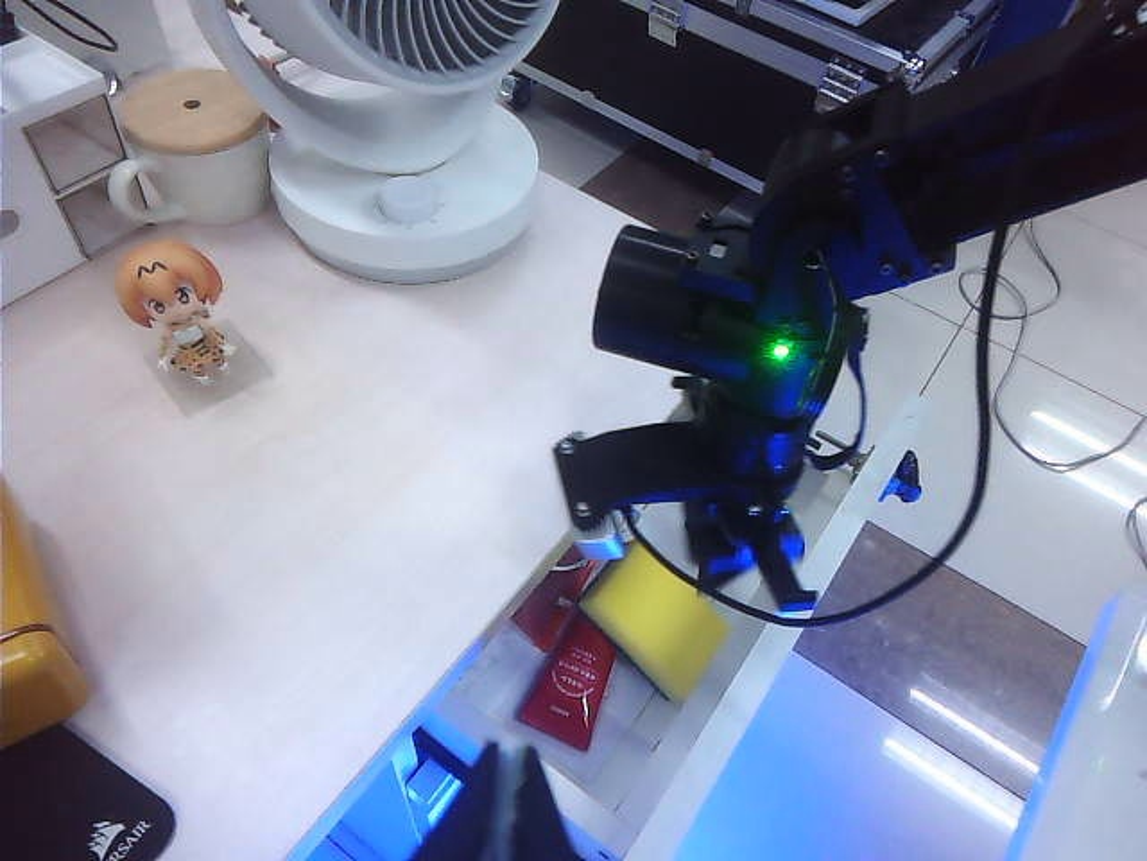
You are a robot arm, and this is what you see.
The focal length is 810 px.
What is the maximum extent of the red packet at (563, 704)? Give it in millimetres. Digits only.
79

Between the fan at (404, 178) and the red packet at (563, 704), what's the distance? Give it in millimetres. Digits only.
402

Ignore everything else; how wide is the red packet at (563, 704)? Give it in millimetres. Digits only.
46

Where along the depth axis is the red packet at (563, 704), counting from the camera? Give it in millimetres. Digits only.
585

